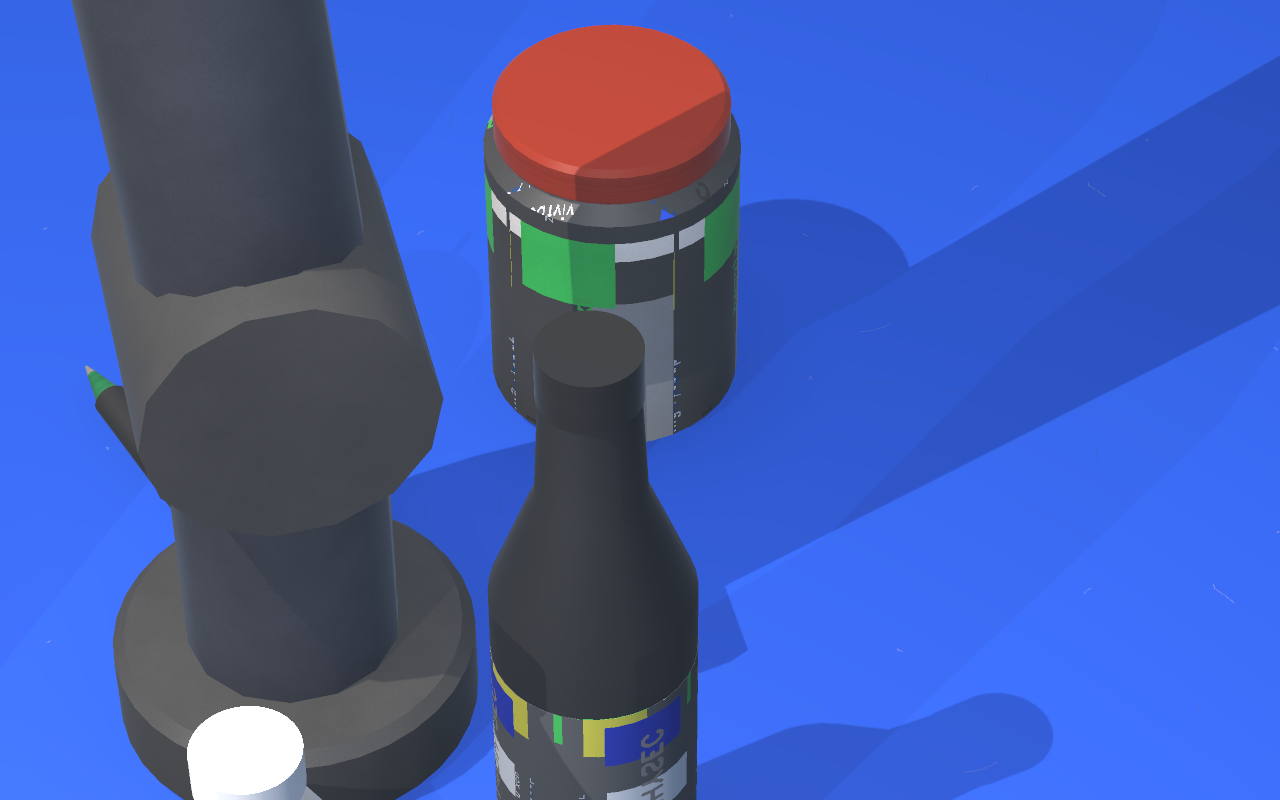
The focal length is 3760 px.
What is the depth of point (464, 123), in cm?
143.1
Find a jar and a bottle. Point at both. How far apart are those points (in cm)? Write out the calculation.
Jar: pixel (616, 210), depth ≈ 122.8 cm
Bottle: pixel (593, 591), depth ≈ 103.8 cm
Gap across the image ≈ 11.5 cm
Depth gap = 122.8 − 103.8 = 19.0 cm
Total distance = √(gap across the image² + depth gap²) = √(11.5² + 19.0²) = 22.2 cm
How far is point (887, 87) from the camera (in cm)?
144.6
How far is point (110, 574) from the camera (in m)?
1.263
